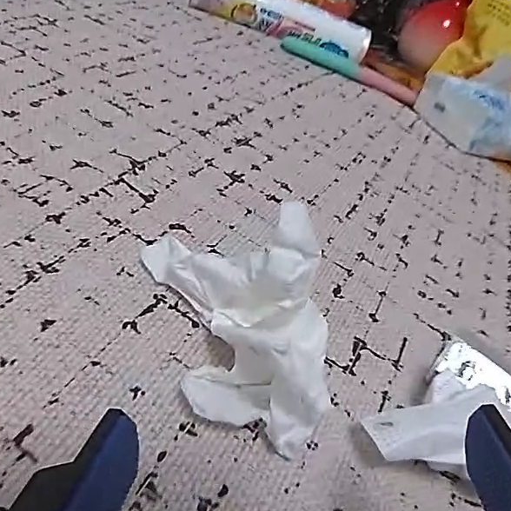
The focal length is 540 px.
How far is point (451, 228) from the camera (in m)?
0.38
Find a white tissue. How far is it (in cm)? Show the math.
Pixel: (253, 301)
Edge pixels: (231, 258), (288, 458)
Size in pixels = √((288 - 231)² + (458 - 258)²) = 208 px
Physical size ≈ 7.5 cm
Distance = focal length · physical size / size in pixels = 540 · 7.5 / 208 = 19.5 cm
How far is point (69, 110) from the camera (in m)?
0.28
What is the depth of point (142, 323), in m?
0.20
